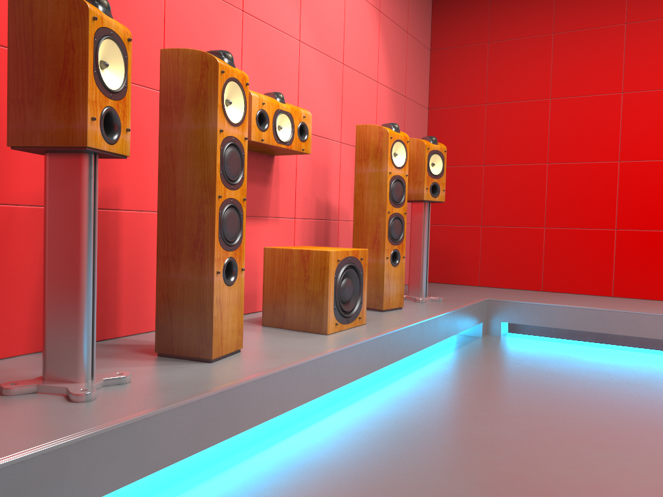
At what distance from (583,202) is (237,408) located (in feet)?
11.6

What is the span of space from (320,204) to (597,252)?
2.22m

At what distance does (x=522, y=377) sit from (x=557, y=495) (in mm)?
1293

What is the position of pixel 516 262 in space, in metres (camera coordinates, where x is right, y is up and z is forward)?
(1.49, -0.11, 4.60)

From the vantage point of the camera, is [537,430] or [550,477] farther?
[537,430]

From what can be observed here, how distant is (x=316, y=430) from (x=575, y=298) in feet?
9.04

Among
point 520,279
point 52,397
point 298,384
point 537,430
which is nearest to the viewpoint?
point 52,397

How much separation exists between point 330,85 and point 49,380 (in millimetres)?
2529

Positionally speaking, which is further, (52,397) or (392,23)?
(392,23)

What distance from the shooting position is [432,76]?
16.2 ft

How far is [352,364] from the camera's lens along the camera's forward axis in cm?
226

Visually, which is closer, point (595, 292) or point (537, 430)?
point (537, 430)

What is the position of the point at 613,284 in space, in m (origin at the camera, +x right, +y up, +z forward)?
(2.09, -0.27, 4.25)

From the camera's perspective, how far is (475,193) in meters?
4.76

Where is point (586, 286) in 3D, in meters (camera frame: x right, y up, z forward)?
(1.93, -0.29, 4.34)

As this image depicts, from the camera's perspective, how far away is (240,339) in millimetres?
2058

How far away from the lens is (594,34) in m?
4.28

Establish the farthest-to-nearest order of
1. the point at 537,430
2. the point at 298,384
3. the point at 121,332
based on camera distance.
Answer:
the point at 121,332
the point at 537,430
the point at 298,384

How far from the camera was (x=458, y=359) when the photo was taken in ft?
10.4

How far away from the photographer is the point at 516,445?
6.28ft

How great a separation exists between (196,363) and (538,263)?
3358mm

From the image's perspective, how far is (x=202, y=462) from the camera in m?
1.71

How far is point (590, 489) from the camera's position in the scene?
5.25 feet
